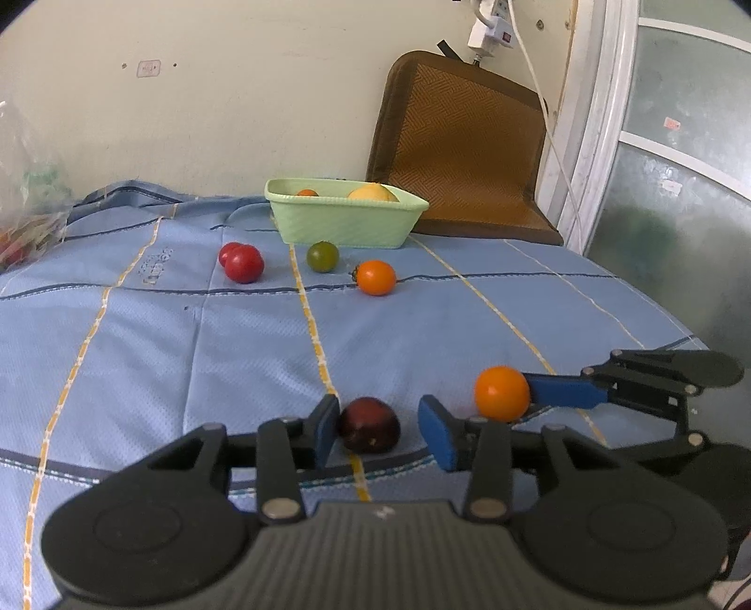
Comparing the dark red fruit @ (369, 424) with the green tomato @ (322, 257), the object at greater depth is the green tomato.
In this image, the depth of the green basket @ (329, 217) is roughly 318 millimetres.
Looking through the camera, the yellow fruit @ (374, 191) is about 351 millimetres away.
